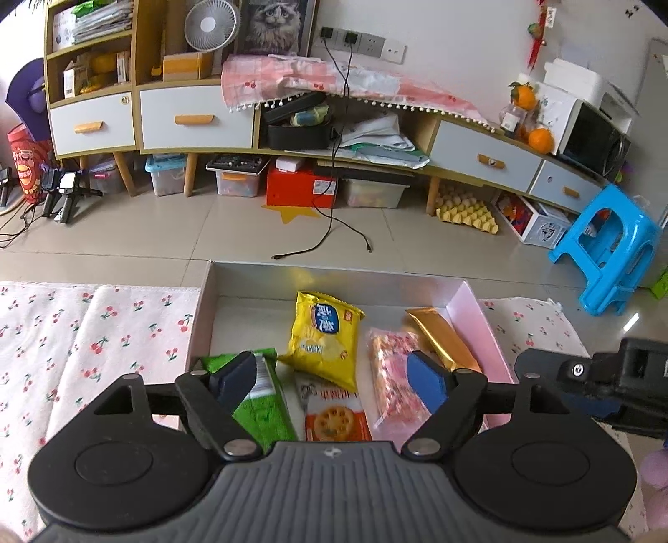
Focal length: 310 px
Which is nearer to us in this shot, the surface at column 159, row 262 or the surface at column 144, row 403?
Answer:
The surface at column 144, row 403
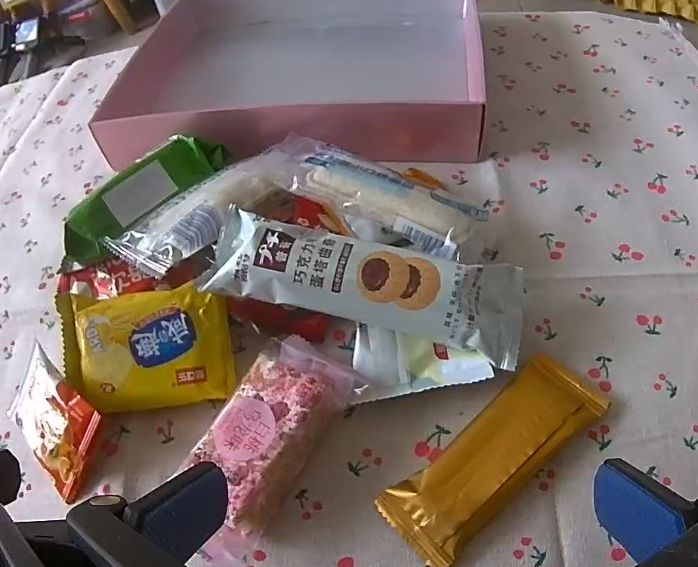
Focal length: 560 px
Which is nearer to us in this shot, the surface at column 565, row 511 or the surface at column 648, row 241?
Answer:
The surface at column 565, row 511
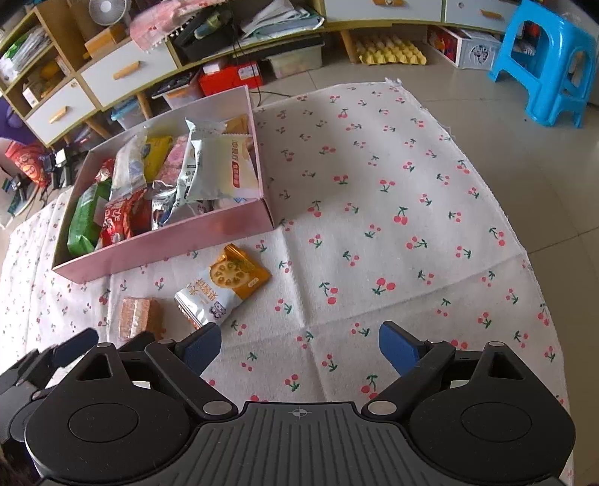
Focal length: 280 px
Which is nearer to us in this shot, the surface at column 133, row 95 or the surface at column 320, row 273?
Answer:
The surface at column 320, row 273
